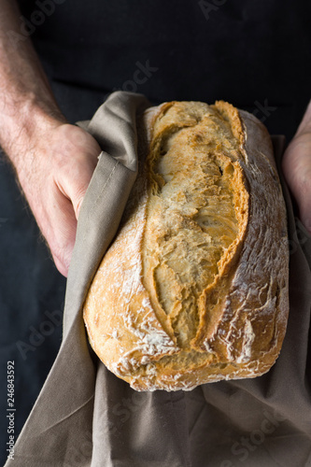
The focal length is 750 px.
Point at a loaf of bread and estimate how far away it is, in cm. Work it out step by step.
Location: (195, 255)
Opposite edges: (173, 389), (220, 101)
Size in the image = √((220 − 173)² + (389 − 101)²) = 292 px
Real size ≈ 22.0 cm
Distance from the camera = focal length × real size ÷ size in the image = 750 × 22.0 ÷ 292 = 56.5 cm
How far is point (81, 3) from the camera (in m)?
0.781
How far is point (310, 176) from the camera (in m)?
0.657
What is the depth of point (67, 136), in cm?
66.3
